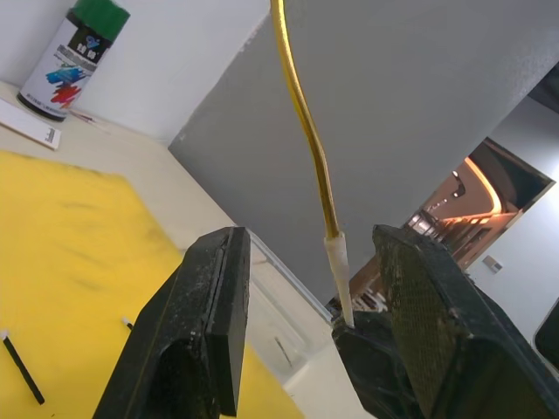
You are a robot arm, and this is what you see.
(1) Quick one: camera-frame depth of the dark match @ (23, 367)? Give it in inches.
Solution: 7.5
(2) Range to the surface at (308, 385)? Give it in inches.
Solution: 15.8
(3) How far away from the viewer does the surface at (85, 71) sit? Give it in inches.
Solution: 19.0
